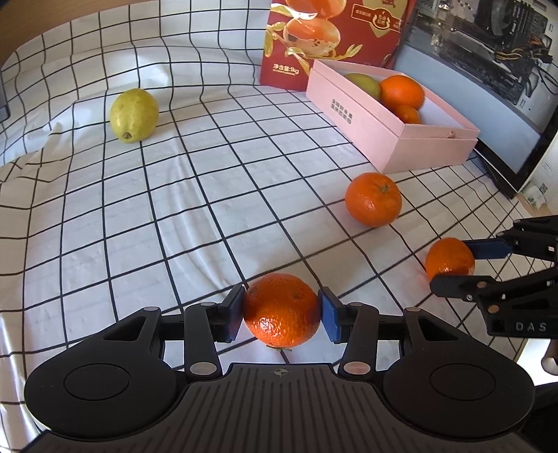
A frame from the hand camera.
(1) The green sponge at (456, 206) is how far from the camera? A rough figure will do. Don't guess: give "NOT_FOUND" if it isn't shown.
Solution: NOT_FOUND
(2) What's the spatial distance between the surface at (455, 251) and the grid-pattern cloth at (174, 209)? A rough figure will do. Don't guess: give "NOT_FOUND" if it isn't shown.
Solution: ~9 inches
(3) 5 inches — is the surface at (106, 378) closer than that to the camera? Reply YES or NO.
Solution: YES
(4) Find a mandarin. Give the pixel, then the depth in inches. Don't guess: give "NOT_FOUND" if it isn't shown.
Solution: (280, 310), 5 inches
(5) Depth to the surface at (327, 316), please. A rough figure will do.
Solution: ~5 inches
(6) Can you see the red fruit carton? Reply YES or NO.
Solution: YES
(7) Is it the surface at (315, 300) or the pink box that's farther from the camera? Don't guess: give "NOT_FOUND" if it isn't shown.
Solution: The pink box
